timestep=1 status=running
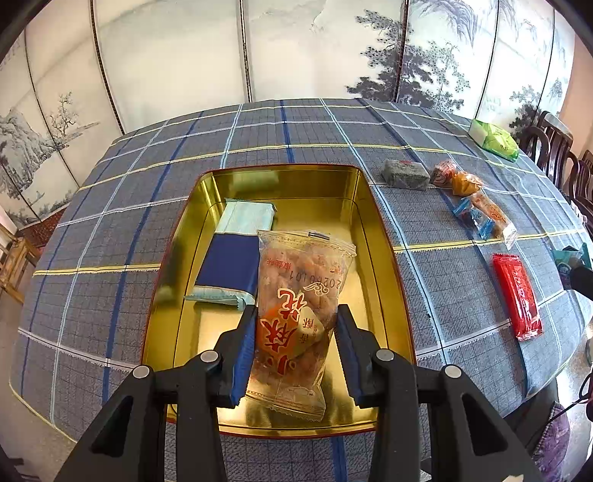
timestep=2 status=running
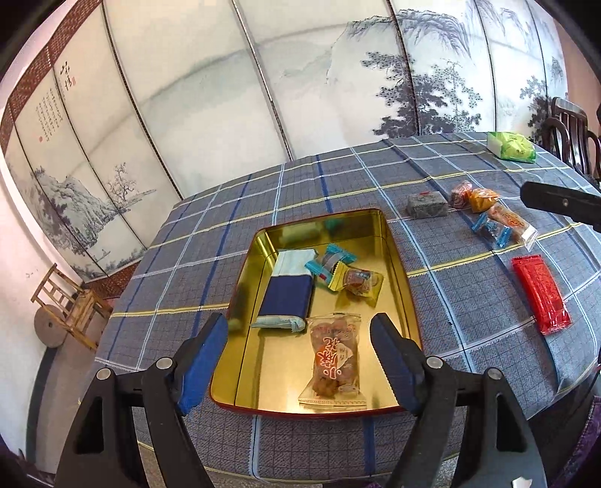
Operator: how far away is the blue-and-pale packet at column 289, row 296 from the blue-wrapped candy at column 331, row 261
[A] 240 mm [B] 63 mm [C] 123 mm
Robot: B
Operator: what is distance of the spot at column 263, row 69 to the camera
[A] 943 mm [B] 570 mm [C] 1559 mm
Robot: B
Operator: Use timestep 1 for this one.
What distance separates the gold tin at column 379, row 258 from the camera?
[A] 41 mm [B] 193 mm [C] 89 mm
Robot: B
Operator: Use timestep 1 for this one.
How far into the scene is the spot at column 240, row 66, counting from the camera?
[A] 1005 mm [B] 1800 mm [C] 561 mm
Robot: C
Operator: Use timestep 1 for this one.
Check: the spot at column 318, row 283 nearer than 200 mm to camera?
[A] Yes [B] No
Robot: A
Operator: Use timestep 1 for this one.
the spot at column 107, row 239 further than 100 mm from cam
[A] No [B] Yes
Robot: B
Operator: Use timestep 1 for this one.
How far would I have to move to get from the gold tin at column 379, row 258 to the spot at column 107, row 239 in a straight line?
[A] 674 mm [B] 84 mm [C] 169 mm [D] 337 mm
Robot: D
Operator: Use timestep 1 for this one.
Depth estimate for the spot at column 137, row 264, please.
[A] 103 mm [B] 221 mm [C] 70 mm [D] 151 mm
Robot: B
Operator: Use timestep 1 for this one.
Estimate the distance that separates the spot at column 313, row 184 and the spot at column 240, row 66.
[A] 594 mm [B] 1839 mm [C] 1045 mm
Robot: A
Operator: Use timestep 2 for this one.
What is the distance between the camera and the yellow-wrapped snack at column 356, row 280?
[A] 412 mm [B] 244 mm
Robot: B
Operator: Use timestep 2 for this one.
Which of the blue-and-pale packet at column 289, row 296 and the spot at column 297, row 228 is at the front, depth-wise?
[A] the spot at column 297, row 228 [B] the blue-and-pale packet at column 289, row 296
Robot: B
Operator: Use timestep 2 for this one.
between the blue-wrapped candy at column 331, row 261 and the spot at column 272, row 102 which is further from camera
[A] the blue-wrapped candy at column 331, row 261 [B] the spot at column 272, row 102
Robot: B
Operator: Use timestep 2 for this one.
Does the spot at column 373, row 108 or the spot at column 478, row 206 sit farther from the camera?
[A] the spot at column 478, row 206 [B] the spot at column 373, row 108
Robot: B
